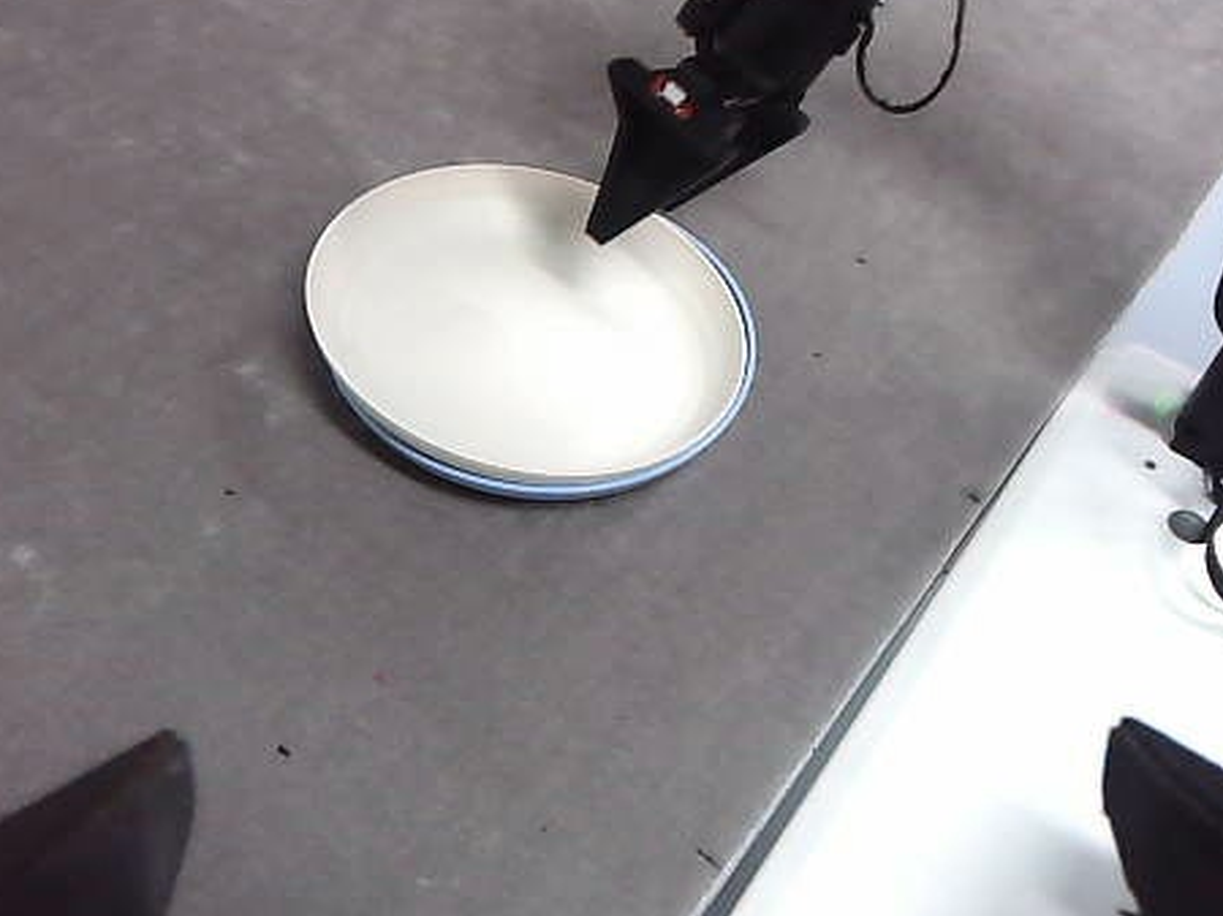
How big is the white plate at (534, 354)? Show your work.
Real span: about 20.0 cm
Edge pixels: (316, 331), (751, 331)
Span in pixels = 751 - 316 = 435 px
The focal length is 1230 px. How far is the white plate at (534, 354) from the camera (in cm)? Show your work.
Distance = focal length * real span / span in pixels = 1230 * 20.0 / 435 = 56.6 cm
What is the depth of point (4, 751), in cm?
43.8
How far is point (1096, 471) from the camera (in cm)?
59.1
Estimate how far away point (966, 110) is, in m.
0.77
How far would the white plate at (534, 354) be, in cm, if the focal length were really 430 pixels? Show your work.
Distance = focal length * real span / span in pixels = 430 * 20.0 / 435 = 19.8 cm
